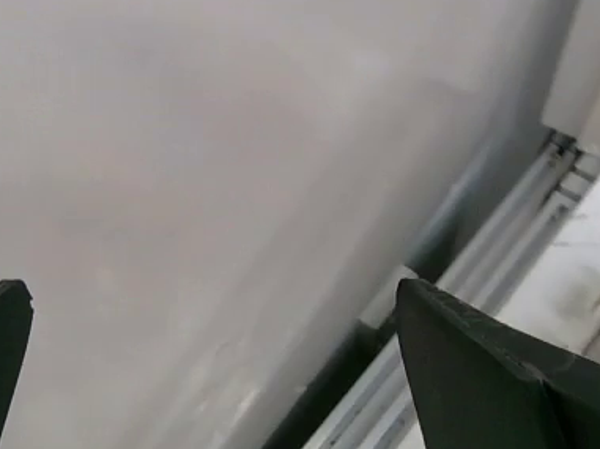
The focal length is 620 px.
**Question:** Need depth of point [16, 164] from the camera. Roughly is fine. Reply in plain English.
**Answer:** Approximately 211 mm.

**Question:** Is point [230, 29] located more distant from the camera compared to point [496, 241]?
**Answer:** no

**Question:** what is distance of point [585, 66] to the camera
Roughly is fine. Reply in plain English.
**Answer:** Somewhere near 607 mm.

